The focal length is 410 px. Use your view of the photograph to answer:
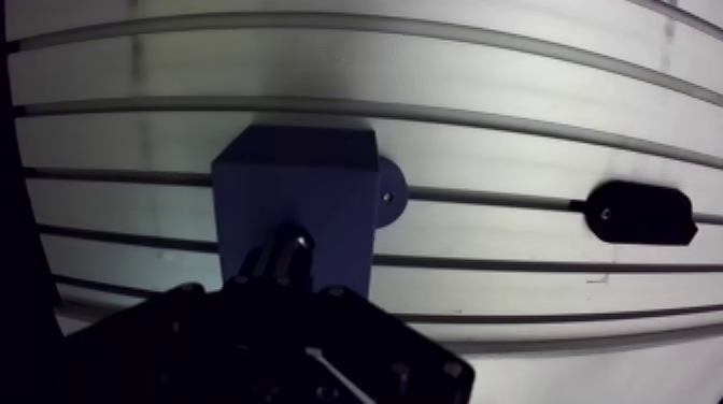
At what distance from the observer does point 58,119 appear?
0.231 metres

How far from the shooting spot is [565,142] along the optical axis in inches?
9.37

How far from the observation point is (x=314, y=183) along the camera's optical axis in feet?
0.582

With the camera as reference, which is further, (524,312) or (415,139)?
(524,312)

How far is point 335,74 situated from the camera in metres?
0.223

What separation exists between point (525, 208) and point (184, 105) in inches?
9.08

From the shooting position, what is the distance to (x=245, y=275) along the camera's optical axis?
0.489ft

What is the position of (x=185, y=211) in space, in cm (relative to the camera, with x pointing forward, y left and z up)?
(26.1, 11.5, 0.1)

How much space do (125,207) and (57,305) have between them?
14.6cm

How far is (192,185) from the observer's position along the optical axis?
0.834 ft

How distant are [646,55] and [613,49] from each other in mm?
28

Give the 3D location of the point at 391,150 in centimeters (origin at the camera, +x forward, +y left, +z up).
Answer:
(24.3, -2.0, 3.7)

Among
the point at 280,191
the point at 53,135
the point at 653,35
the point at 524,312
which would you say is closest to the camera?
the point at 280,191

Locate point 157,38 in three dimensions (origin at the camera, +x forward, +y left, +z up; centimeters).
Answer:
(21.2, 12.0, 10.6)

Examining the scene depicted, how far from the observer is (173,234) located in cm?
26.9

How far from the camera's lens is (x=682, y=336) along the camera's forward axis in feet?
1.019

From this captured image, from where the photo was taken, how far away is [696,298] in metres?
0.297

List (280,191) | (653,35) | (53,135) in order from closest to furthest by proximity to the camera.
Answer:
(280,191) → (653,35) → (53,135)

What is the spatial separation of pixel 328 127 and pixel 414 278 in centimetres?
12.0

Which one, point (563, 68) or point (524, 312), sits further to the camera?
point (524, 312)

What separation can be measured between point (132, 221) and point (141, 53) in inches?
4.72

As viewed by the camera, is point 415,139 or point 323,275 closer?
point 323,275

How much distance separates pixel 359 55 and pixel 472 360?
242mm
